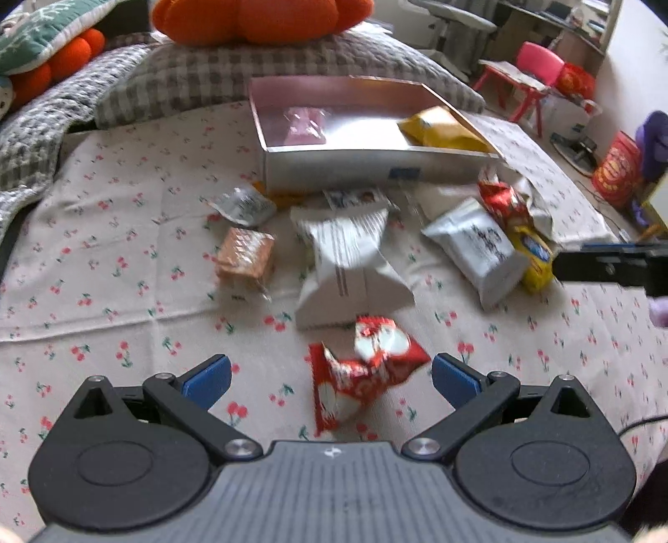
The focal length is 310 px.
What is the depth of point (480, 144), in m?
0.28
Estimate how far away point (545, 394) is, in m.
0.07
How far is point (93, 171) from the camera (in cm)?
27.1
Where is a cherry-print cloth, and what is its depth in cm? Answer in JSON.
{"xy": [110, 287], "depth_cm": 19.8}
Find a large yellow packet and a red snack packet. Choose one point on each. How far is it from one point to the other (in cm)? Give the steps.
Large yellow packet: at (434, 127), depth ≈ 29.6 cm
Red snack packet: at (344, 385), depth ≈ 15.4 cm
Difference across the image ≈ 24.8 cm
Depth difference = 29.6 − 15.4 = 14.2 cm
Distance = √(difference across the image² + depth difference²) = √(24.8² + 14.2²) = 28.6 cm
